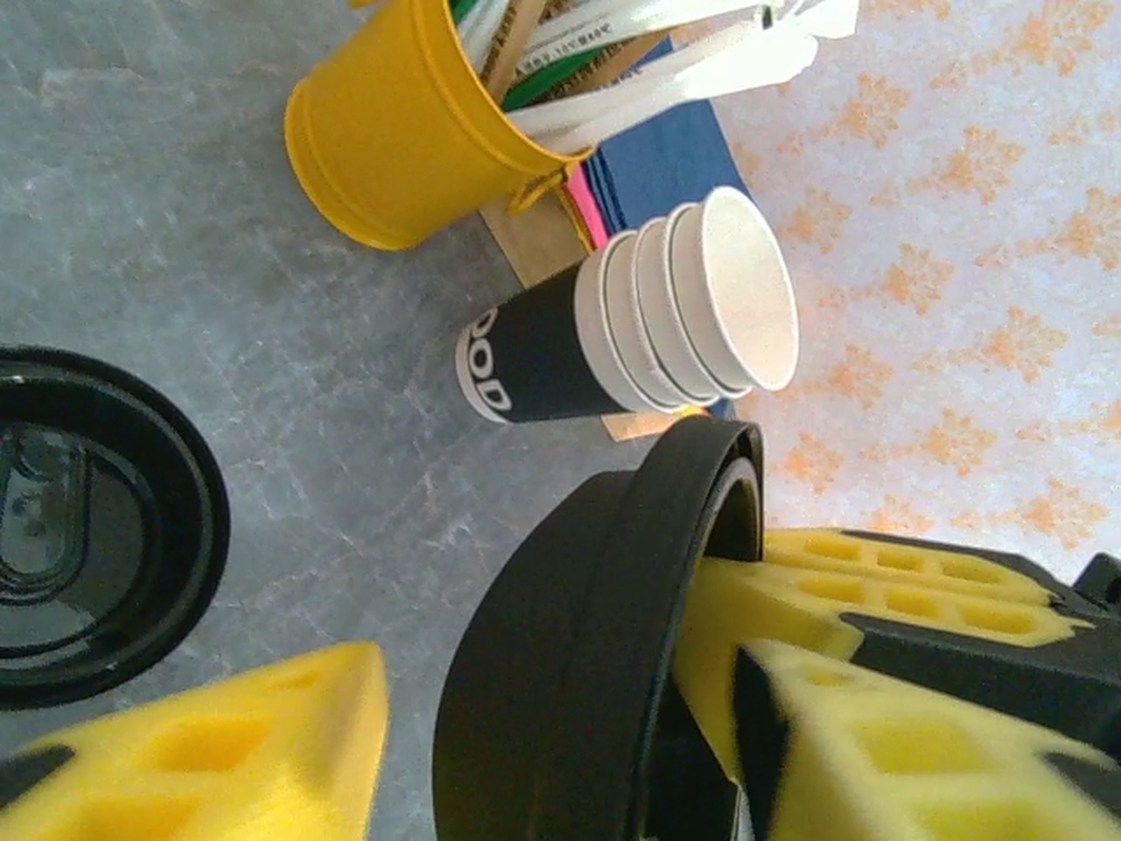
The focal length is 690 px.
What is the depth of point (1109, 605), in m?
0.137
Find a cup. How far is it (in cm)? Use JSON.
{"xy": [733, 289], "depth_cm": 28.0}
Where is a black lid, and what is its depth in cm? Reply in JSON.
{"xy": [114, 508], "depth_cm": 19.7}
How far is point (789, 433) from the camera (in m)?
0.661
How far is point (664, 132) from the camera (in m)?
0.469
